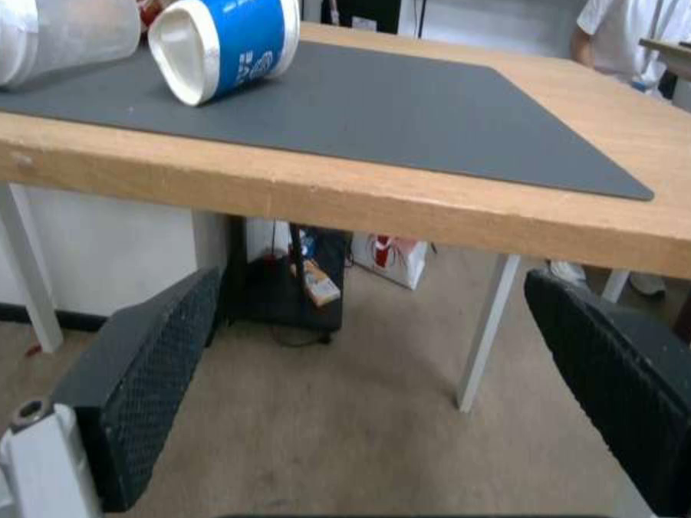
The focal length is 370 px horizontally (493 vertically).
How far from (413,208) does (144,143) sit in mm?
168

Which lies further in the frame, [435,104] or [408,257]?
[408,257]

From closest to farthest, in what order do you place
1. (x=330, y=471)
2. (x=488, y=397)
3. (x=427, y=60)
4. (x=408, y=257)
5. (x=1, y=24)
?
(x=1, y=24)
(x=427, y=60)
(x=330, y=471)
(x=488, y=397)
(x=408, y=257)

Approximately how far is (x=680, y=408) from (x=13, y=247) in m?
1.224

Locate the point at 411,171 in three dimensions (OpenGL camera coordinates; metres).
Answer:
(0.041, 0.041, -0.232)

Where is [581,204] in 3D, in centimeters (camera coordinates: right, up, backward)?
(14.1, 2.4, -22.3)

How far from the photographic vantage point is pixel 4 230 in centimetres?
88.3

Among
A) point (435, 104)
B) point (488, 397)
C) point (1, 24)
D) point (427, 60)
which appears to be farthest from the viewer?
point (488, 397)

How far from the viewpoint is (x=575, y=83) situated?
560 millimetres

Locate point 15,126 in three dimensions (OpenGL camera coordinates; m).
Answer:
(-0.210, 0.064, -0.231)

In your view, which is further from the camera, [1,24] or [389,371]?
[389,371]

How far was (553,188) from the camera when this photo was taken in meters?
0.236

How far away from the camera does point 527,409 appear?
111.4 centimetres

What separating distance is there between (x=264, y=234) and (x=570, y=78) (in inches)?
35.43

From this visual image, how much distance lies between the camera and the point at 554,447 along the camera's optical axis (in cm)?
102.5

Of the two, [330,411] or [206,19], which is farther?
[330,411]

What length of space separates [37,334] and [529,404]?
1.445 m

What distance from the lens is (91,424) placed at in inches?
2.39

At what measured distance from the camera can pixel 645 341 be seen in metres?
0.083

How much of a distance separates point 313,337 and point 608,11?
156.1 centimetres

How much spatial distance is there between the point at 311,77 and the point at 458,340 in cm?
106.1

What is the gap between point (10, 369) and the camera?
3.267 feet

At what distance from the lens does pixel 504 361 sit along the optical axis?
49.12 inches
